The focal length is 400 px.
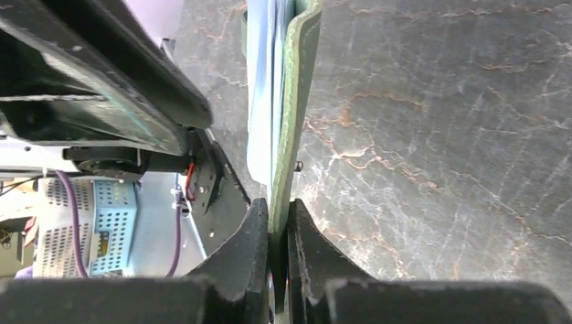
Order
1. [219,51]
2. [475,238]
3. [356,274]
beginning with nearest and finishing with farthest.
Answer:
[356,274], [475,238], [219,51]

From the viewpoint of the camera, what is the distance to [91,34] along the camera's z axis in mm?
162

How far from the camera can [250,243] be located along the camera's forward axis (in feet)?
0.323

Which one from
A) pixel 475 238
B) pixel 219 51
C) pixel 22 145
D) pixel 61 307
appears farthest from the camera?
pixel 219 51

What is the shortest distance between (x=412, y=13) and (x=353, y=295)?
0.225 metres

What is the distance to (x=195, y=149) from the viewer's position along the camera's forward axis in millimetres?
513

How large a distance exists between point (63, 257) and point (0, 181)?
19.4cm

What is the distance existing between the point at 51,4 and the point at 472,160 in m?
0.199

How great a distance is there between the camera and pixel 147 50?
16.1cm

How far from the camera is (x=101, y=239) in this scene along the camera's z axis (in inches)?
32.05

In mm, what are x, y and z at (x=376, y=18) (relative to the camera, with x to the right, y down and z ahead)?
(57, -91, 252)

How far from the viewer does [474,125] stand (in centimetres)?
19.0

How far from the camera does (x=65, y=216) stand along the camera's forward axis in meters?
0.783

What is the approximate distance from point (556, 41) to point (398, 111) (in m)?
0.086

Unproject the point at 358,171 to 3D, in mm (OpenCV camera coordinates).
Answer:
(47, 6, 259)

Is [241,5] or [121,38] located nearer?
[121,38]

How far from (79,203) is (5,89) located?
70.7 cm

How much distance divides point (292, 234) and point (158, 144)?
83 mm

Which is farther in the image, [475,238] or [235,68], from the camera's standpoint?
[235,68]

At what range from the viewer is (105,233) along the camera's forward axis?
2.663 feet

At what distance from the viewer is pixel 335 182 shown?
279 mm

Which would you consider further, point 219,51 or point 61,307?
point 219,51

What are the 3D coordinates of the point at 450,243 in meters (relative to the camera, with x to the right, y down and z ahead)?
(0.083, 0.041, 0.198)
